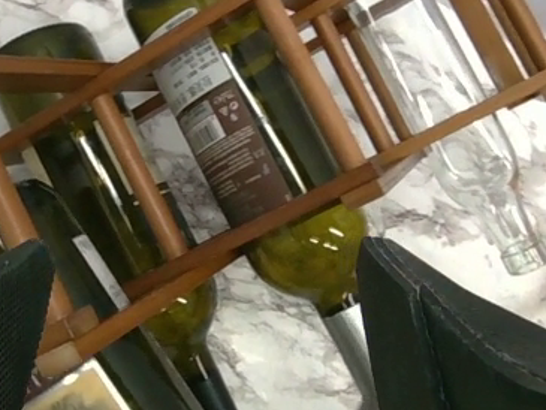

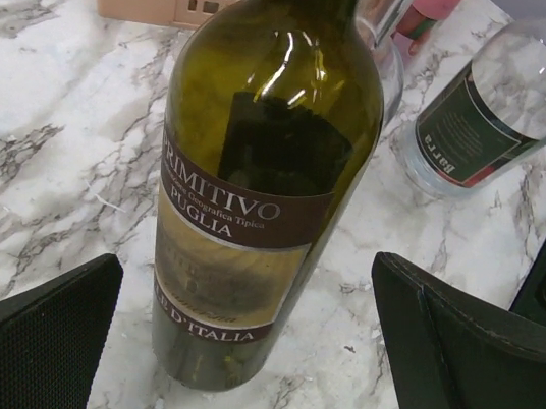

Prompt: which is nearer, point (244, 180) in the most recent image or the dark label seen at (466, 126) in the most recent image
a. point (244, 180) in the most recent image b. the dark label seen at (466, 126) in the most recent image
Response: a

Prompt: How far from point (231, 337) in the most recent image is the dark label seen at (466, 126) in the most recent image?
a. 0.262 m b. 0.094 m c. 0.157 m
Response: a

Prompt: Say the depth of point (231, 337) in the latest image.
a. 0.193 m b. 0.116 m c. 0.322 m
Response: a

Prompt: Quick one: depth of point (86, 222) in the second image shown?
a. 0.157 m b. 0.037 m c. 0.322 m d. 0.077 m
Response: c

